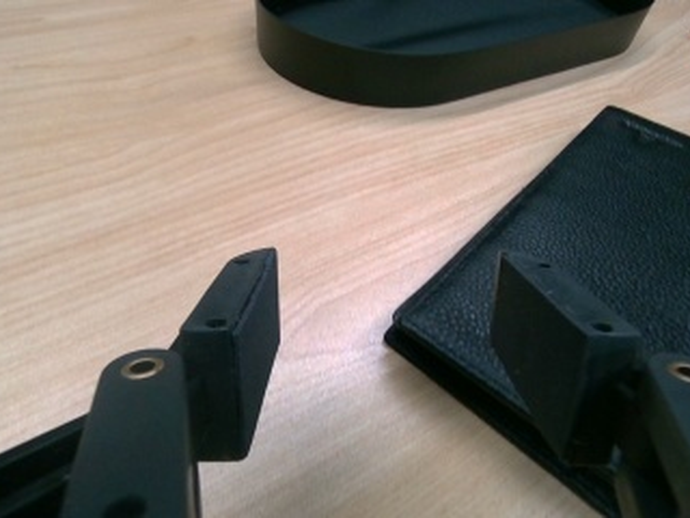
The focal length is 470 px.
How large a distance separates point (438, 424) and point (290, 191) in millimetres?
113

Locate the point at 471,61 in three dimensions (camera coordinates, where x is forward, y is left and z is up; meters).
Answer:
(0.248, -0.067, 0.105)

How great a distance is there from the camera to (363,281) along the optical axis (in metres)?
0.174

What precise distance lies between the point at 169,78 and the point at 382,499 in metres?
0.234

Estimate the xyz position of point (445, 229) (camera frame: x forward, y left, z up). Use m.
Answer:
(0.196, -0.042, 0.012)

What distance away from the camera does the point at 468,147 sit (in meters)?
0.236

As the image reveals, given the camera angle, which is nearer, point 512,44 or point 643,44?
point 512,44

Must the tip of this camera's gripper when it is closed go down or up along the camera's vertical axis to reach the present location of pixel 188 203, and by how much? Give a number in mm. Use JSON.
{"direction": "up", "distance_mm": 30}

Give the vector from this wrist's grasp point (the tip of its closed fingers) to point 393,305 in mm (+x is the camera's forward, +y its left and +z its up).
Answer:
(54, -8, -9)

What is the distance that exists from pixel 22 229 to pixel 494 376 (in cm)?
17.6

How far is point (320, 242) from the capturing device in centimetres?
18.5

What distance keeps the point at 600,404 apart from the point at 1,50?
0.329 m

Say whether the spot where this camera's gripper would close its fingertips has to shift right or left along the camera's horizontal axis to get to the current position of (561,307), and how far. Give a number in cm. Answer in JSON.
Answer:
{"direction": "right", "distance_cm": 2.6}

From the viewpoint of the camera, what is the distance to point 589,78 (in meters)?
0.297

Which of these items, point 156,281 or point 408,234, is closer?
point 156,281

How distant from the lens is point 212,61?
0.893ft

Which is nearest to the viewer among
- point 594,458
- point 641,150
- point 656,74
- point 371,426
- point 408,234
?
point 594,458

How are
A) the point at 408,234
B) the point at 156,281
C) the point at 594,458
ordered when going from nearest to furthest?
the point at 594,458 → the point at 156,281 → the point at 408,234

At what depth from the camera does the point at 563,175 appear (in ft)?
0.653

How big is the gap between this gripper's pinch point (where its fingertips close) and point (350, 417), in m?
0.048

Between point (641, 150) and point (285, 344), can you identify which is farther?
point (641, 150)

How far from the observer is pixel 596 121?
0.753ft

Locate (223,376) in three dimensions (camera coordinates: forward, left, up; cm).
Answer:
(7.3, 1.9, -1.8)

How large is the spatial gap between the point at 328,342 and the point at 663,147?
18.5cm

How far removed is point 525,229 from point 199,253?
0.402 ft

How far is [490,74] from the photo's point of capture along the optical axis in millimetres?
264

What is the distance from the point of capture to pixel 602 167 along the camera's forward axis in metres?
0.205
